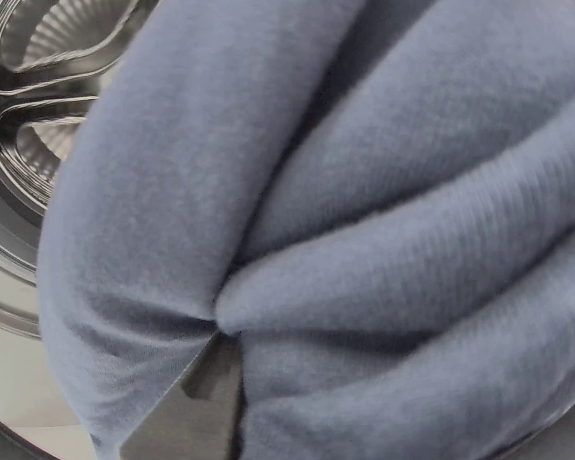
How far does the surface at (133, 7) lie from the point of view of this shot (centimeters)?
Roughly 22.3 cm.

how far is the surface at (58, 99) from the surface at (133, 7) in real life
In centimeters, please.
Roughly 19.0 cm.

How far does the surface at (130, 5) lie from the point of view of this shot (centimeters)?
Approximately 21.9 cm.

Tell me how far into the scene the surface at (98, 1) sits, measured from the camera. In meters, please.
I'd say 0.187 m.

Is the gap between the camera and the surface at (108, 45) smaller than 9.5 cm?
no

